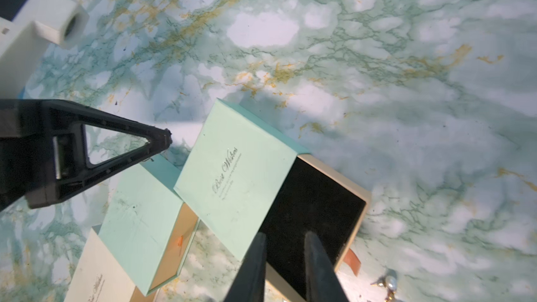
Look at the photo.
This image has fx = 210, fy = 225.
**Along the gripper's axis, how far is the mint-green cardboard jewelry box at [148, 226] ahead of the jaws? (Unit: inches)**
3.0 in

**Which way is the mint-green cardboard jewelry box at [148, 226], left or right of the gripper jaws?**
left

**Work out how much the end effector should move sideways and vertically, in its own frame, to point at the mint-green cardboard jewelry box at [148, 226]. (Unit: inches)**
left: 5.0 in, down: 3.3 in

